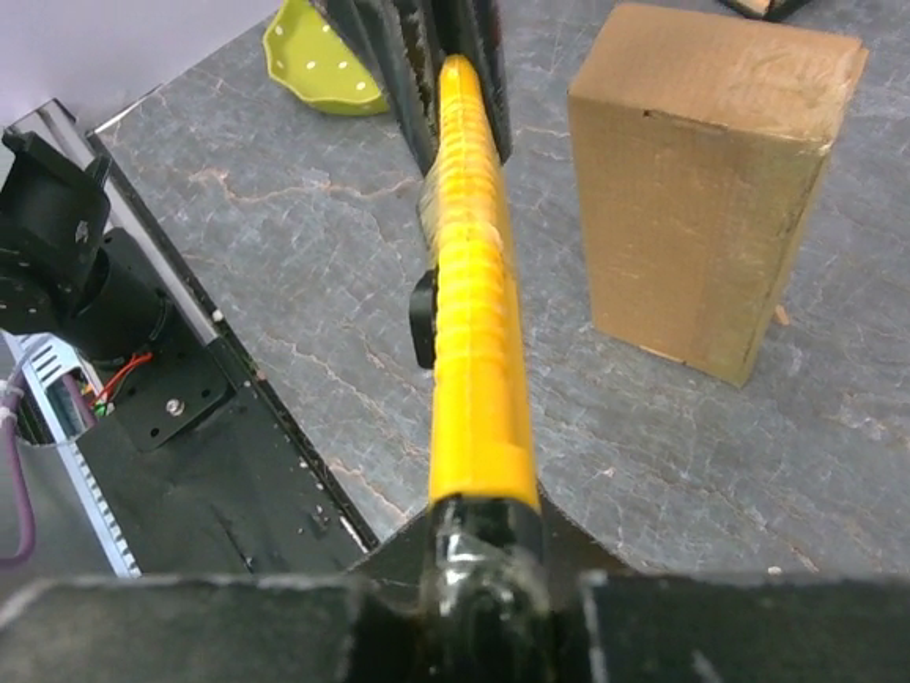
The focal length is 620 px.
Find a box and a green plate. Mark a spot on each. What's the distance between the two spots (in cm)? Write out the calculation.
Box: pixel (704, 117), depth: about 21.0 cm
Green plate: pixel (309, 59), depth: about 53.0 cm
Offset across the image: about 30.2 cm
Depth offset = 53.0 - 21.0 = 32.0 cm
Straight-line distance = sqrt(offset across the image^2 + depth offset^2) = sqrt(30.2^2 + 32.0^2) = 44.0 cm
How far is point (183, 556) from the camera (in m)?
0.36
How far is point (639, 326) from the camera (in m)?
0.35
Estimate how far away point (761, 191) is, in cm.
22.4
